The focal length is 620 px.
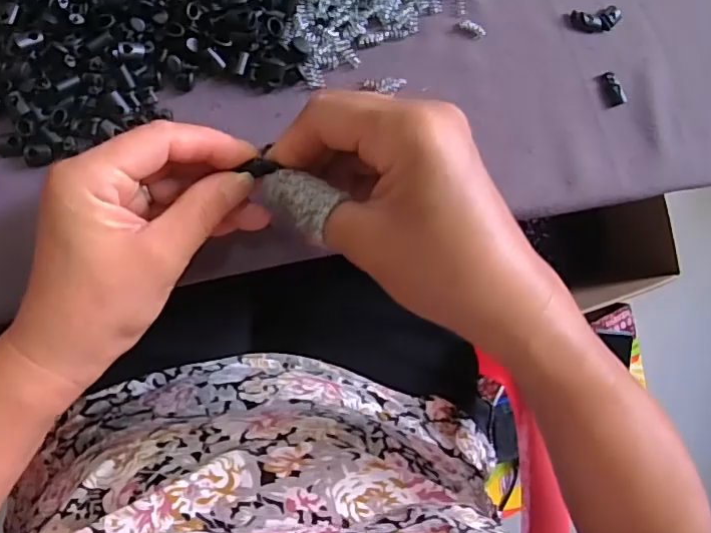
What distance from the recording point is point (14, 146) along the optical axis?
27.5 centimetres

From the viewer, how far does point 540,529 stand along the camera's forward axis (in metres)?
0.39

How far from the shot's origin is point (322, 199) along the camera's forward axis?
0.25 metres

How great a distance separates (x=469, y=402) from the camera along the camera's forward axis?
0.44 meters

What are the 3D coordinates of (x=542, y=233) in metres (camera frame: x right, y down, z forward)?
(0.309, -0.059, 0.969)

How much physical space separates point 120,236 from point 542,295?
0.553 ft

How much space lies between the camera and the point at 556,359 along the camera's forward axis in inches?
9.64

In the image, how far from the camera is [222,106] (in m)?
0.31

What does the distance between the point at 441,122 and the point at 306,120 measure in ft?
0.18

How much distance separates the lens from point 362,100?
23.2 centimetres

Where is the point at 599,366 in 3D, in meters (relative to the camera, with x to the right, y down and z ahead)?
(0.112, 0.038, 0.257)

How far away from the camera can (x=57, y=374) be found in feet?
0.73

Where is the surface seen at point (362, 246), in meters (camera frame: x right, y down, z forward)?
(0.003, -0.008, 0.241)

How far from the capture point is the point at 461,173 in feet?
0.74
